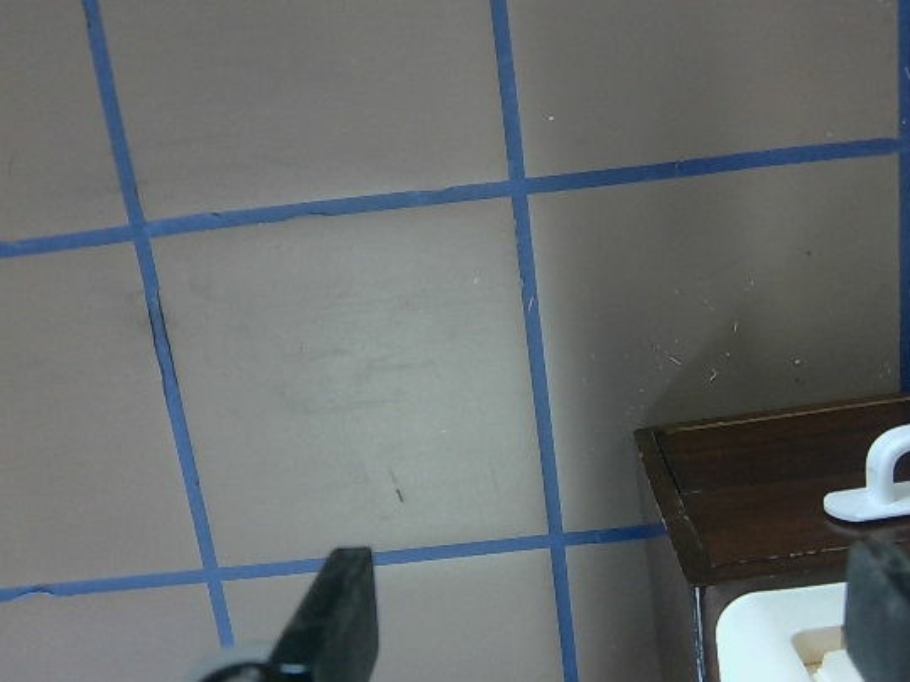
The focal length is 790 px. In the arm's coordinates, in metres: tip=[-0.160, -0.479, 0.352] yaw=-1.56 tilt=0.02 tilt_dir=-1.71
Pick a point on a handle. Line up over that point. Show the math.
Handle: at (887, 498)
Spot straight below the gripper: (572, 309)
Error right in the image ≈ 0.135 m
Error up in the image ≈ -0.063 m
Image right, in the arm's axes = (cos(yaw), sin(yaw)) = (cos(-1.56), sin(-1.56)) = (0.011, -1.000)
Image up, in the arm's axes = (-sin(yaw), cos(yaw)) = (1.000, 0.011)
Move = error right × image right + error up × image up = 0.135 × (0.011, -1.000) + (-0.063) × (1.000, 0.011) = (-0.062, -0.136) m
Target = tip + move = (-0.160, -0.479) + (-0.062, -0.136) = (-0.222, -0.615) m
Length of the move = √((-0.062)² + (-0.136)²) = 0.149 m
Already lined up (within 0.02 m)? 0.149 ≥ 0.02, so no
